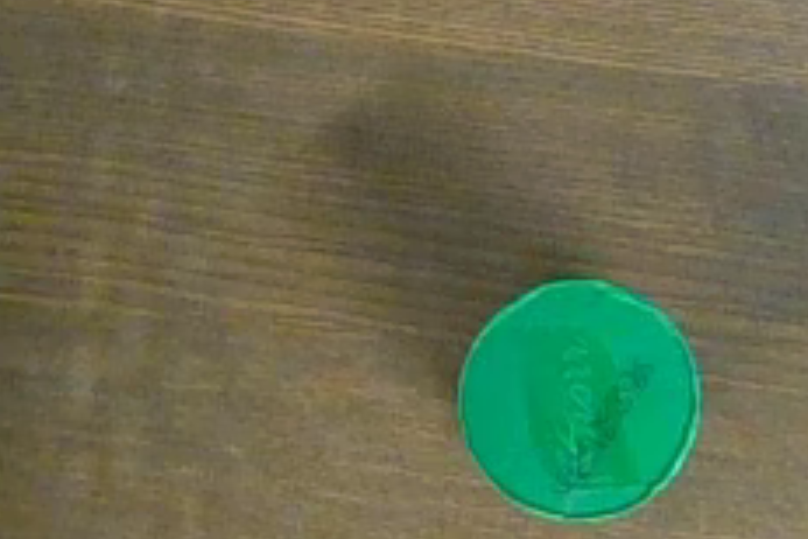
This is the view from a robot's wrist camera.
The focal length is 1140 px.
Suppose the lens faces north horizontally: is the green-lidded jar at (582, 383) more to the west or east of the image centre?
east
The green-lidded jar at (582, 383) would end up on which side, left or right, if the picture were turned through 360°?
right
